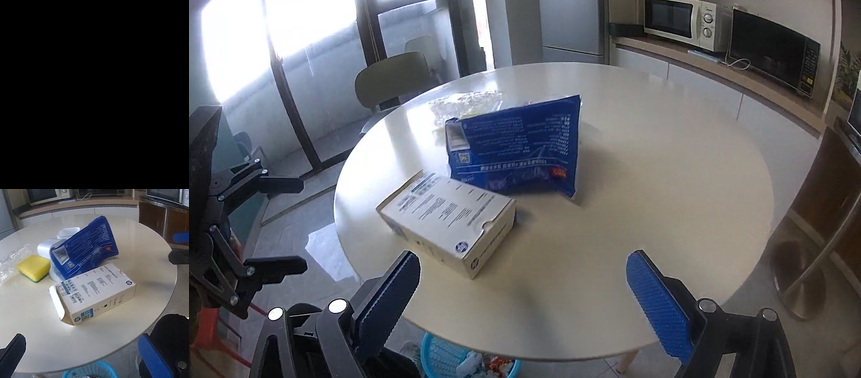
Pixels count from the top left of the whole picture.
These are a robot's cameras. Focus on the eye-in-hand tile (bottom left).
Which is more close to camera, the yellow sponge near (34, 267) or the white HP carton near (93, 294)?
The white HP carton sits closer.
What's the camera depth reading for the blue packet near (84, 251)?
Maybe 25.4 cm.
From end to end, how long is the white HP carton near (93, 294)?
Looks like 12.3 cm.
